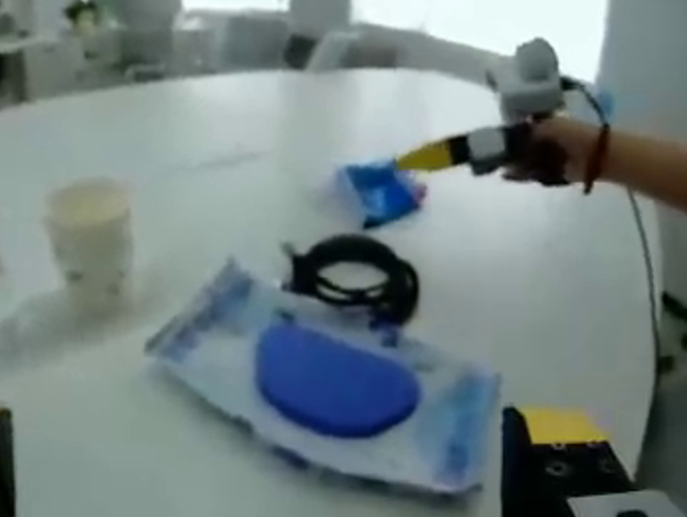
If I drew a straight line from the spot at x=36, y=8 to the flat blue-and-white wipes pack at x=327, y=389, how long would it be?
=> roughly 5.718 metres
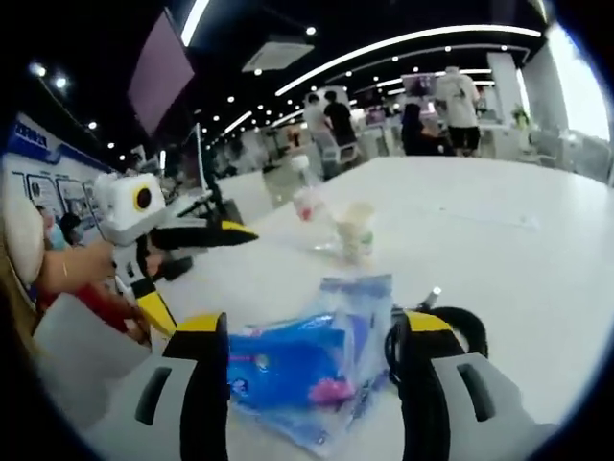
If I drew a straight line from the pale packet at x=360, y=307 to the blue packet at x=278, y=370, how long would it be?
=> roughly 0.120 metres
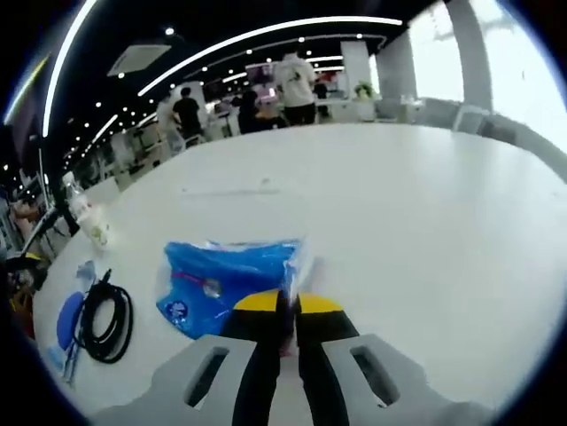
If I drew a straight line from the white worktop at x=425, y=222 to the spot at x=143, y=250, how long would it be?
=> roughly 0.370 metres
